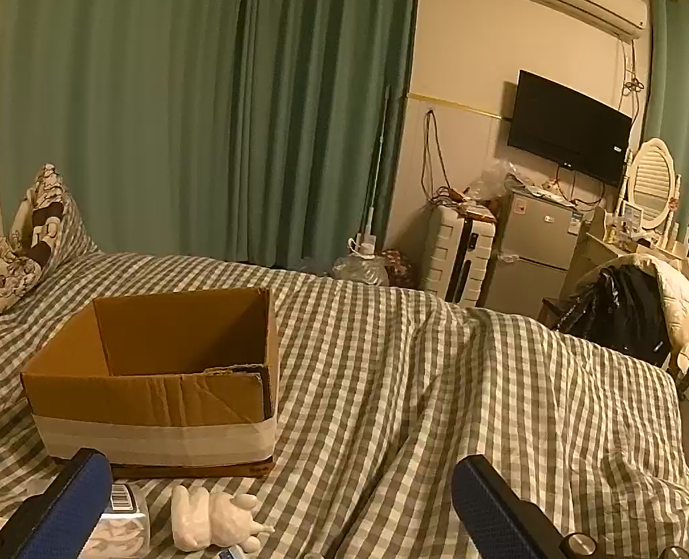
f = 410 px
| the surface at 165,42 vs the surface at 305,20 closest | The surface at 165,42 |
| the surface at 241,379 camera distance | 28.8cm |
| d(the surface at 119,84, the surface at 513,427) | 138.4cm |
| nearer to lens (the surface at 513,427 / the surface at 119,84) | The surface at 513,427 |
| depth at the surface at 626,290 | 112.6cm |
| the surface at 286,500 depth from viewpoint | 31.4cm |
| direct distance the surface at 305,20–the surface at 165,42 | 100.8cm |
